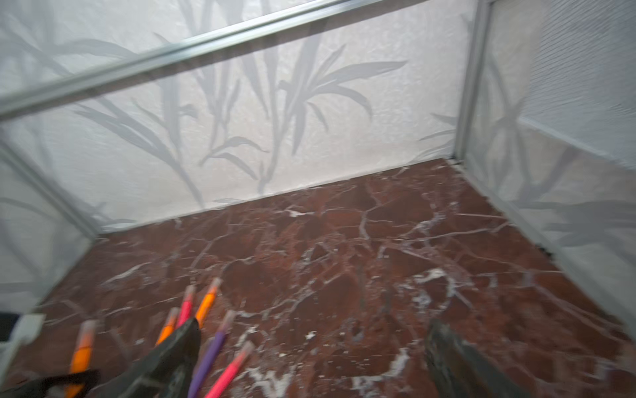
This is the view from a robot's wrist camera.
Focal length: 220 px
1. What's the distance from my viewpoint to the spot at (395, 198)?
That's 55.4 cm.
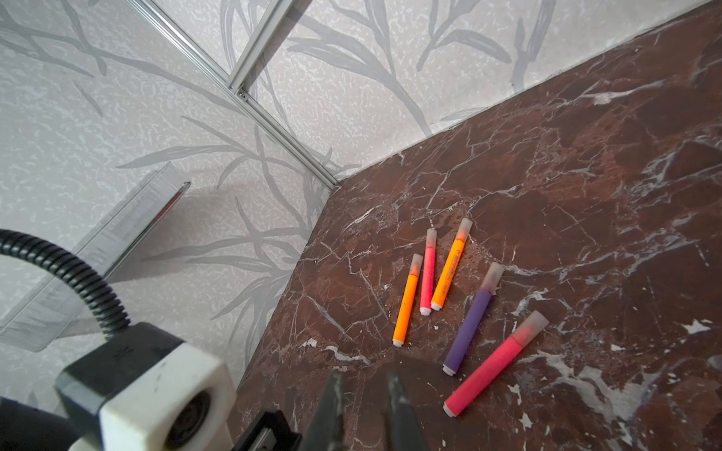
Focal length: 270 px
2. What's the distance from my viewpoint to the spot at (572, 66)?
That's 45.5 cm.
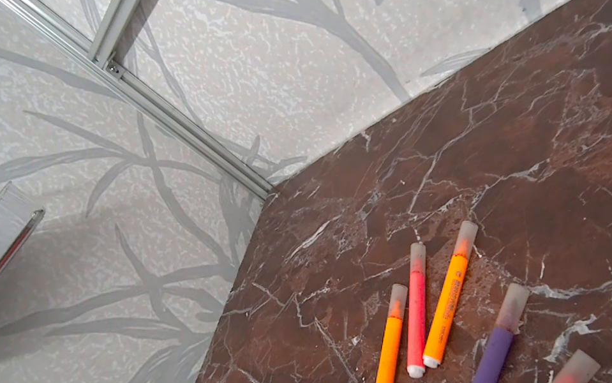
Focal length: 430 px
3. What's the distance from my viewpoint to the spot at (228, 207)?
That's 91.5 cm.
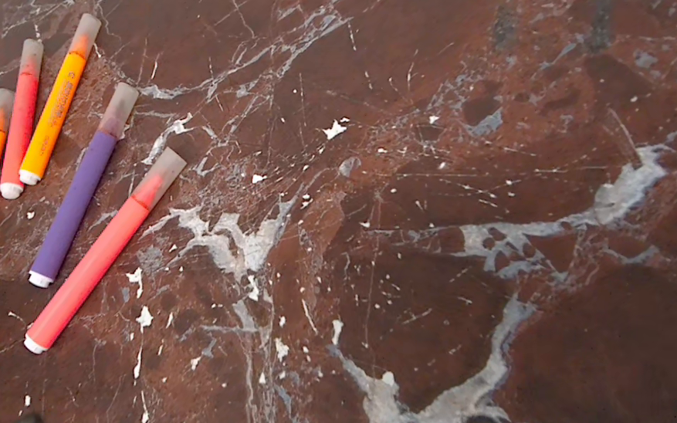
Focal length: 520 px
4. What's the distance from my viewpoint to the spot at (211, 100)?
That's 32.1 cm.
